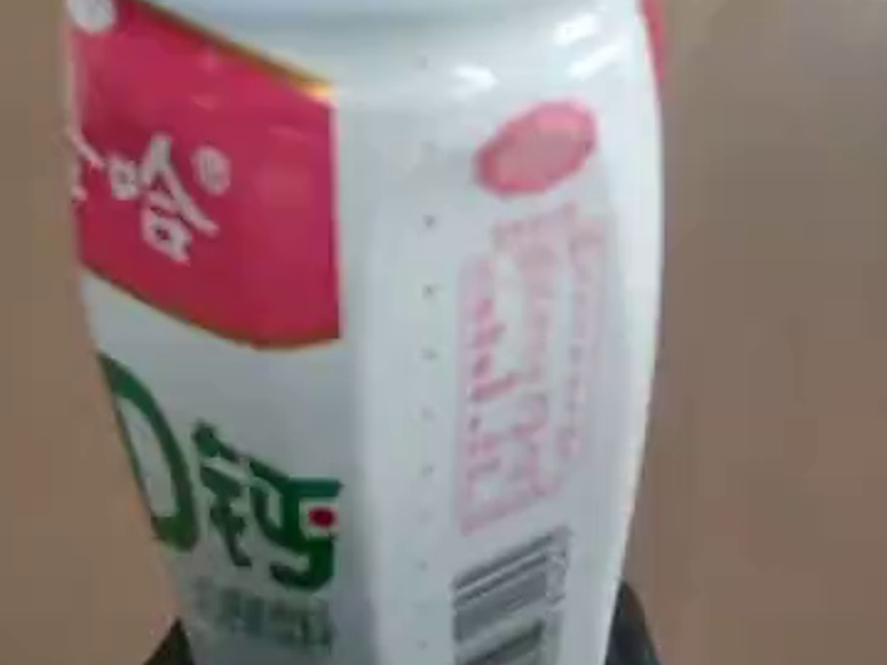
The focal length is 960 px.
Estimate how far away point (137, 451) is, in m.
0.092
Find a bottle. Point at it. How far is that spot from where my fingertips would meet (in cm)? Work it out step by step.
Where the fingertips would meet: at (420, 624), depth: about 15.6 cm
Bottle: at (364, 114), depth: about 6.6 cm
Ahead = object depth - fingertip depth = 6.6 - 15.6 = -9.0 cm
Right of the fingertips: about 0.1 cm
Down from the fingertips: about -6.4 cm
Total distance = sqrt(ahead^2 + right^2 + down^2) = sqrt((-9.0)^2 + 0.1^2 + (-6.4)^2) = 11.0 cm
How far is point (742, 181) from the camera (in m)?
0.352
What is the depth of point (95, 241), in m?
0.078
